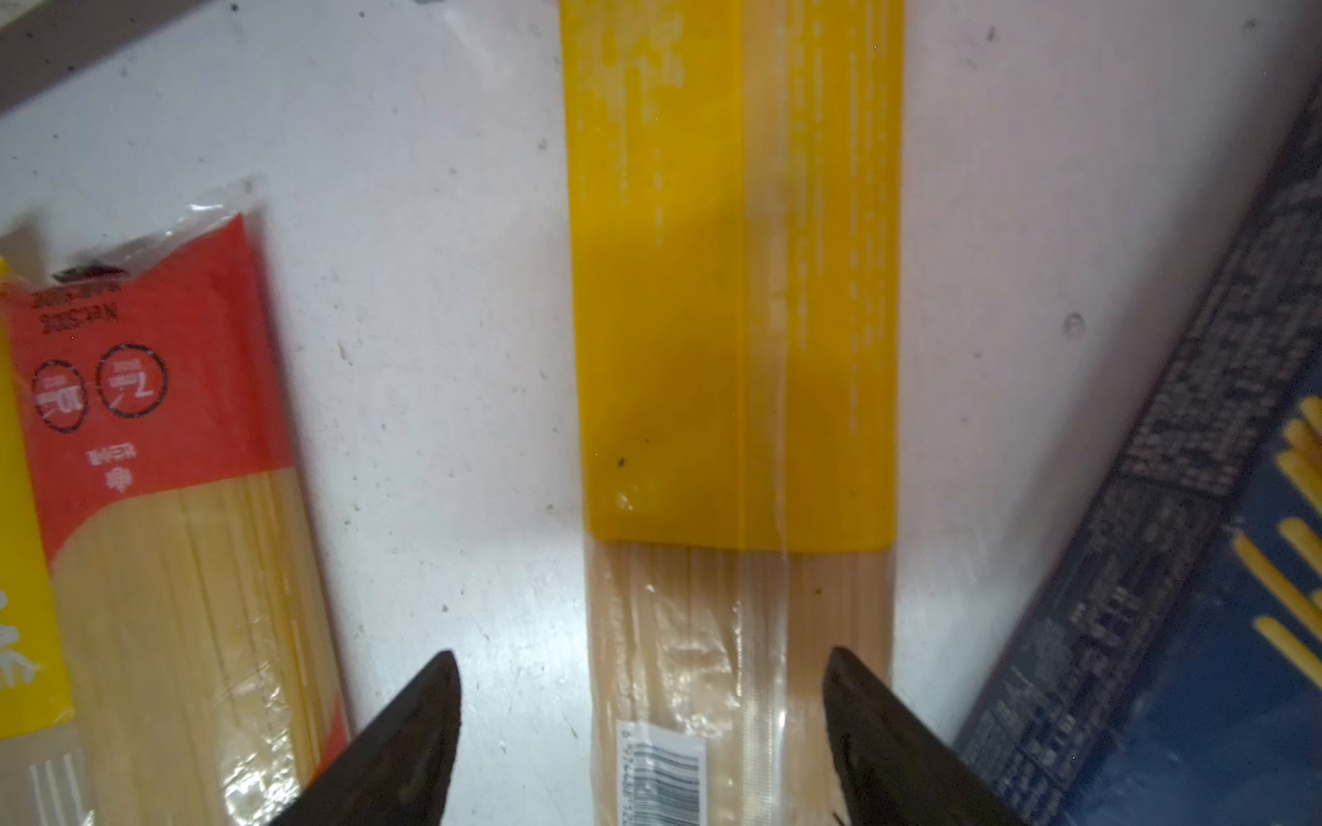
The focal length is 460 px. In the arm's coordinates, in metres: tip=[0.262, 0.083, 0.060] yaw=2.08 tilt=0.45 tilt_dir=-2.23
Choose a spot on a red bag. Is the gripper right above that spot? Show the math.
Red bag: pixel (164, 500)
Where the gripper would land: (649, 608)
Offset right in the image ~ -0.147 m
Offset up in the image ~ 0.024 m
Image right, in the arm's axes = (cos(yaw), sin(yaw)) = (cos(2.08), sin(2.08)) = (-0.487, 0.873)
Image up, in the arm's axes = (-sin(yaw), cos(yaw)) = (-0.873, -0.487)
Move = offset right * image right + offset up * image up = -0.147 * (-0.487, 0.873) + 0.024 * (-0.873, -0.487) = (0.051, -0.140) m
Goal = tip + move = (0.262, 0.083) + (0.051, -0.140) = (0.313, -0.057) m
Distance to move = sqrt(0.051**2 + (-0.140)**2) = 0.149 m
Lined up (within 0.02 m)? 0.149 >= 0.02, so no
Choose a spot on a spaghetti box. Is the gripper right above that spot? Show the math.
Spaghetti box: pixel (1181, 573)
Where the gripper would land: (649, 608)
Offset right in the image ~ 0.111 m
Offset up in the image ~ 0.018 m
Image right, in the arm's axes = (cos(yaw), sin(yaw)) = (cos(2.08), sin(2.08)) = (-0.487, 0.873)
Image up, in the arm's axes = (-sin(yaw), cos(yaw)) = (-0.873, -0.487)
Move = offset right * image right + offset up * image up = 0.111 * (-0.487, 0.873) + 0.018 * (-0.873, -0.487) = (-0.070, 0.088) m
Goal = tip + move = (0.262, 0.083) + (-0.070, 0.088) = (0.192, 0.171) m
Distance to move = sqrt((-0.070)**2 + 0.088**2) = 0.112 m
Lined up (within 0.02 m)? 0.112 >= 0.02, so no
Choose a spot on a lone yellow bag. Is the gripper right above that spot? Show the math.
Lone yellow bag: pixel (729, 286)
Where the gripper would land: (649, 608)
Offset right in the image ~ 0.020 m
Offset up in the image ~ 0.077 m
Image right, in the arm's axes = (cos(yaw), sin(yaw)) = (cos(2.08), sin(2.08)) = (-0.487, 0.873)
Image up, in the arm's axes = (-sin(yaw), cos(yaw)) = (-0.873, -0.487)
Move = offset right * image right + offset up * image up = 0.020 * (-0.487, 0.873) + 0.077 * (-0.873, -0.487) = (-0.077, -0.020) m
Goal = tip + move = (0.262, 0.083) + (-0.077, -0.020) = (0.185, 0.063) m
Distance to move = sqrt((-0.077)**2 + (-0.020)**2) = 0.080 m
Lined up (within 0.02 m)? 0.080 >= 0.02, so no
